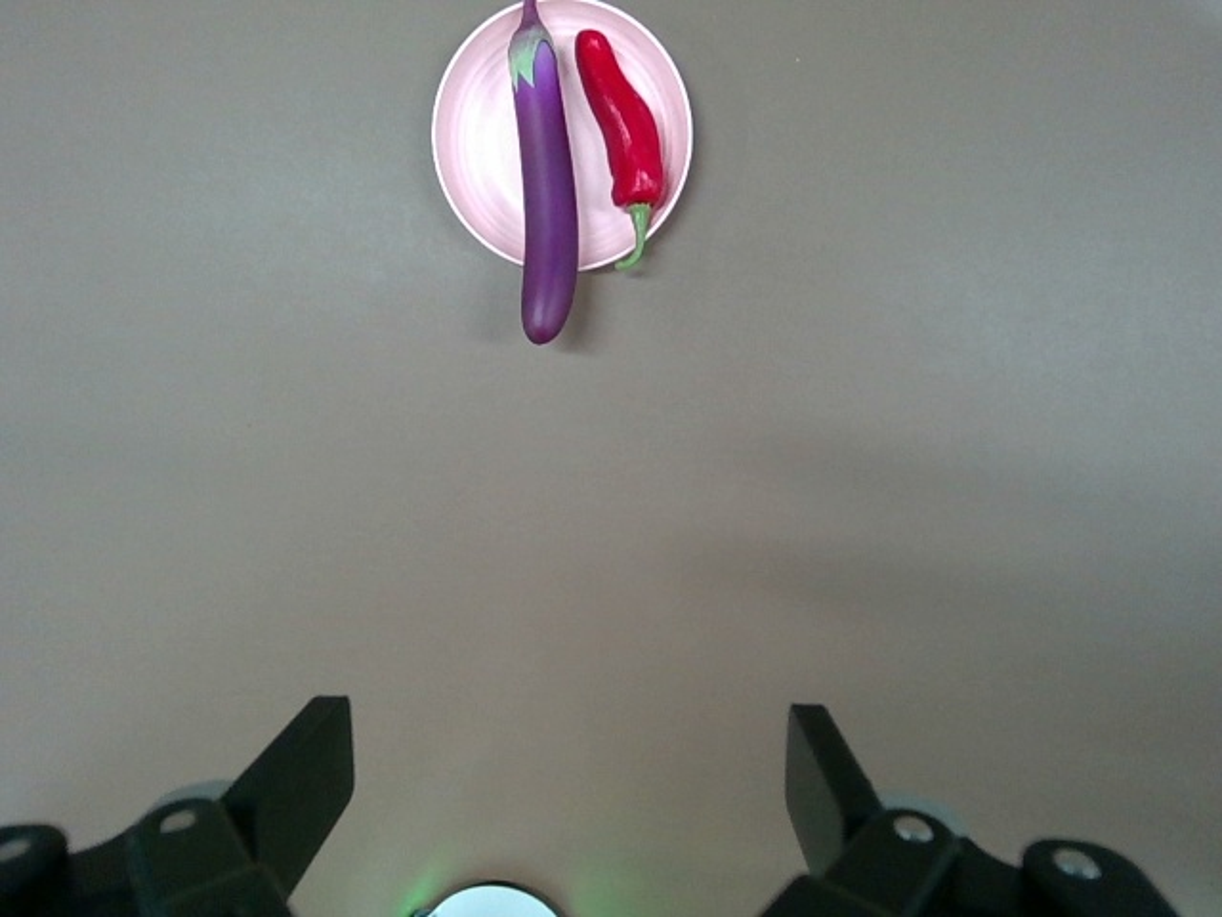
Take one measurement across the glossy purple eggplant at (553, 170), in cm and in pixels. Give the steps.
Actual span ≈ 3.6 cm
Edges: (522, 172), (572, 170)
Span in pixels = sqrt((572 - 522)^2 + (172 - 170)^2) = 50 px
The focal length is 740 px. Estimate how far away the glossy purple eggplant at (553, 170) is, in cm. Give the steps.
Distance from the camera = focal length * actual span / span in pixels = 740 * 3.6 / 50 = 53.3 cm
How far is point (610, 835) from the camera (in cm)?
69.7
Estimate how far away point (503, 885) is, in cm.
70.7
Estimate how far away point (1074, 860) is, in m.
0.095
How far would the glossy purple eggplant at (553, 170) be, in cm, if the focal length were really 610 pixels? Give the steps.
Distance from the camera = focal length * actual span / span in pixels = 610 * 3.6 / 50 = 43.9 cm
